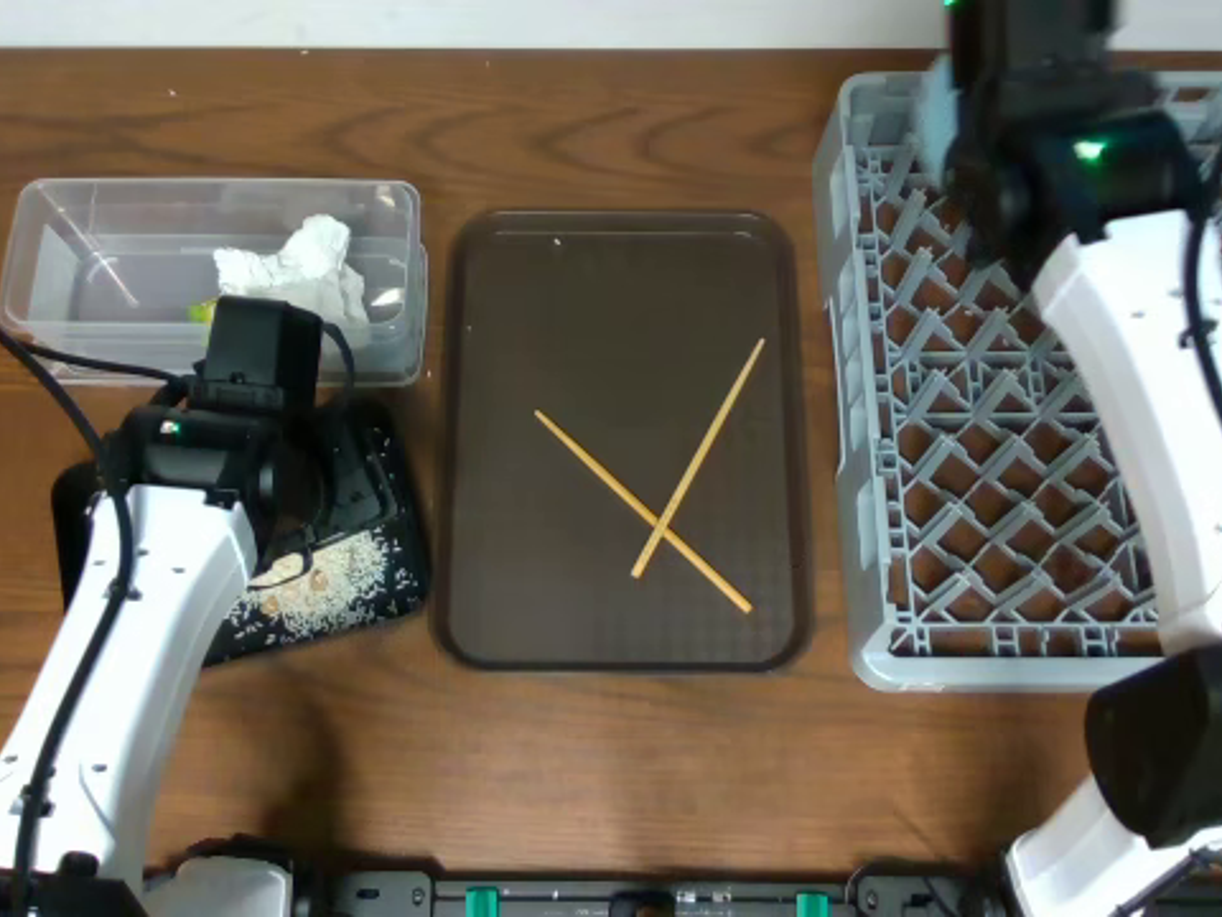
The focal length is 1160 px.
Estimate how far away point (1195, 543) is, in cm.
44.3
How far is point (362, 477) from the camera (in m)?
0.72
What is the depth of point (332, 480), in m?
0.72
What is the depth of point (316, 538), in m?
0.72
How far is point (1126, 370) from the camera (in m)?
0.47
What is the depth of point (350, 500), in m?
0.72
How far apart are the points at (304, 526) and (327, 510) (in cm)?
2.8
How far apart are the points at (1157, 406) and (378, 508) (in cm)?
44.0
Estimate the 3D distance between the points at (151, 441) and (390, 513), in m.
0.22
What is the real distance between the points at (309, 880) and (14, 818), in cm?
32.8
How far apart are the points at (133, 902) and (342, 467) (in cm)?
34.7
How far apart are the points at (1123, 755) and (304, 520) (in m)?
0.44
